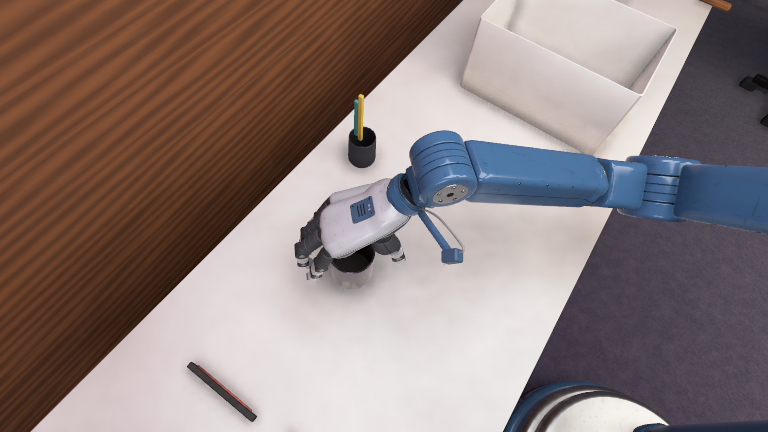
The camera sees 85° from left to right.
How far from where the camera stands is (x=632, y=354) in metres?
1.633

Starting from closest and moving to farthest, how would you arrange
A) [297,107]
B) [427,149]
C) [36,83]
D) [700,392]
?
[427,149], [36,83], [297,107], [700,392]

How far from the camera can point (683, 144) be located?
2.157 meters

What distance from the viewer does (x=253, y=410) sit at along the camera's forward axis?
766 mm

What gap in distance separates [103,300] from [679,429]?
4.712 ft

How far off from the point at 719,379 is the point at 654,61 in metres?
1.304

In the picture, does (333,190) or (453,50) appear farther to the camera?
(453,50)

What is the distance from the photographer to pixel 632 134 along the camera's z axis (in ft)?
3.740

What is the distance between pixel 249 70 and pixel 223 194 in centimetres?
35.3

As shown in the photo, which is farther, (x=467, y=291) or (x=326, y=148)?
(x=326, y=148)

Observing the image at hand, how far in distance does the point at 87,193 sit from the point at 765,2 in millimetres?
3832

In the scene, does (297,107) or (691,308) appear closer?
(297,107)

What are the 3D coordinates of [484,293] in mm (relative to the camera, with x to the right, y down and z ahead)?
(214, 165, 900)

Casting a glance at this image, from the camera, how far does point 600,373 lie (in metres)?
1.591

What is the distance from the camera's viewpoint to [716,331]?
5.574 feet

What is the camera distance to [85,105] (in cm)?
68.6

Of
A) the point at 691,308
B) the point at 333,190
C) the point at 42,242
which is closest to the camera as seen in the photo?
the point at 42,242

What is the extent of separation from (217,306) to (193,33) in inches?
20.68

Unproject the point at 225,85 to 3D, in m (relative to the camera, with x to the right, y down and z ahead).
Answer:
(-0.348, -0.287, 0.929)

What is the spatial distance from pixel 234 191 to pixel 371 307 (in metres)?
0.568

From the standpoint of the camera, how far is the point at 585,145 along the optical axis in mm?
1074

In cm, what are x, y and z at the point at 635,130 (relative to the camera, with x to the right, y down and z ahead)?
(68.3, -23.2, 114.7)

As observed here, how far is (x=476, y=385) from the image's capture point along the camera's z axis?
0.811m
